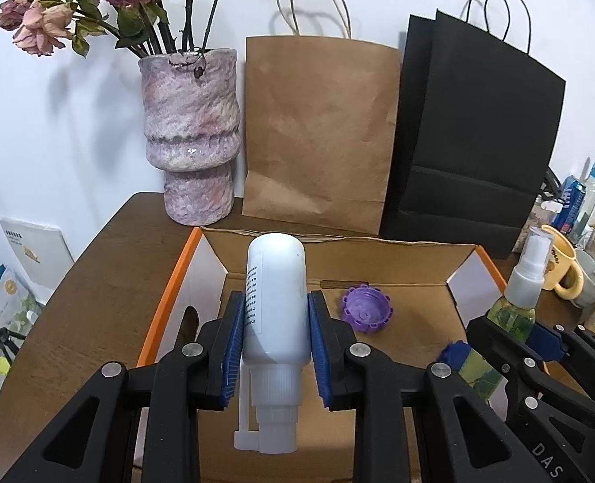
Of the surface at (319, 331) and the surface at (324, 55), the camera is closer to the surface at (319, 331).
The surface at (422, 210) sits three hundred thirty-six millimetres from the camera.
The surface at (169, 202) is at a depth of three hundred fifty-seven millimetres.
Out of the surface at (284, 76) and the surface at (440, 354), the one further from the camera is the surface at (284, 76).
Taking depth into account, the surface at (440, 354) and the surface at (169, 202) are three hundred ninety-five millimetres apart.
The estimated depth of the surface at (181, 5) from the camera is two hundred fifty-five millimetres.
